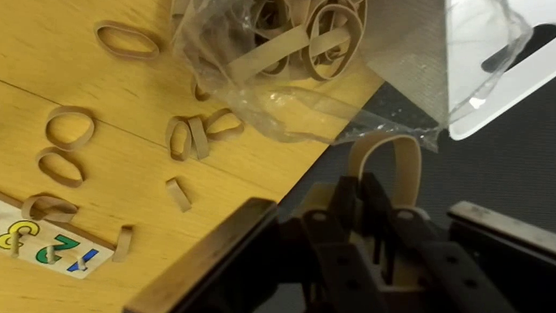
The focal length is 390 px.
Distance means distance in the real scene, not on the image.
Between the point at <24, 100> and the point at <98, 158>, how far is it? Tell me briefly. 3.4 inches or so.
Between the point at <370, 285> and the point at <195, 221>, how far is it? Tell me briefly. 18.0 inches or so.
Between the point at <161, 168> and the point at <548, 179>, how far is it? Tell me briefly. 16.8 inches or so.
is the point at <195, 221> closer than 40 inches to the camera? yes
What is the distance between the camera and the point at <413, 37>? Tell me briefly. Somewhere near 12.6 inches.
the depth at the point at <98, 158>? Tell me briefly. I'd estimate 15.8 inches.
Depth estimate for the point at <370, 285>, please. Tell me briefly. 3.4 inches from the camera.
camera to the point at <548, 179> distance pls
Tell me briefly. The camera is 16.7 inches from the point at <548, 179>.
